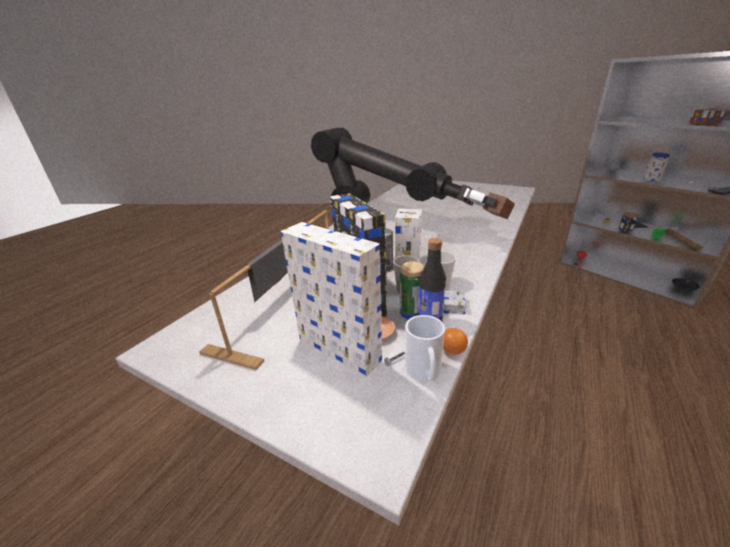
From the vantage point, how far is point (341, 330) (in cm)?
70.7

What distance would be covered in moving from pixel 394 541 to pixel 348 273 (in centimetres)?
92.7

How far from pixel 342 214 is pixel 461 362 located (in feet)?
1.450

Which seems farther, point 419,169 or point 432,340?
point 419,169

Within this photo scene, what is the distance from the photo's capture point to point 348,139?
114.0cm

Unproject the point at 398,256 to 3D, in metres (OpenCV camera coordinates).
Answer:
(0.099, -0.050, 1.023)

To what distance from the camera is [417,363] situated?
0.684m

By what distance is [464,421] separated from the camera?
1398 mm

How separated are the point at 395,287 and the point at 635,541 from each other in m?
1.036

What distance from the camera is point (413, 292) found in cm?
83.7

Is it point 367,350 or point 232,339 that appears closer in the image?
point 367,350

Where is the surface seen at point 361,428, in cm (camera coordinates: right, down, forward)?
(-0.6, 27.8, 61.5)

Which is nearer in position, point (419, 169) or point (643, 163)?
point (419, 169)

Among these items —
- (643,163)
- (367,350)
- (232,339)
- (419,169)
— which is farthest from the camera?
(643,163)

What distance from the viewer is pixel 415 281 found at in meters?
0.823

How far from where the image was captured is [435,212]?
1.583 m

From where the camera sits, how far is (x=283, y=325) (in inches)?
35.08

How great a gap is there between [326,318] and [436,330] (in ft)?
0.761

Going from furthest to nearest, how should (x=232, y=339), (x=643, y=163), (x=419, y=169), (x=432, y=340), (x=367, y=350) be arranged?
(x=643, y=163)
(x=419, y=169)
(x=232, y=339)
(x=367, y=350)
(x=432, y=340)

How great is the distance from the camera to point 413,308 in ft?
2.826

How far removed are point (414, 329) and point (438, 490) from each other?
0.777 m

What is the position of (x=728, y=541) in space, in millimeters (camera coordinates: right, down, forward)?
(1067, 789, 1009)

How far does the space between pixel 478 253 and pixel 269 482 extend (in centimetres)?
109.3
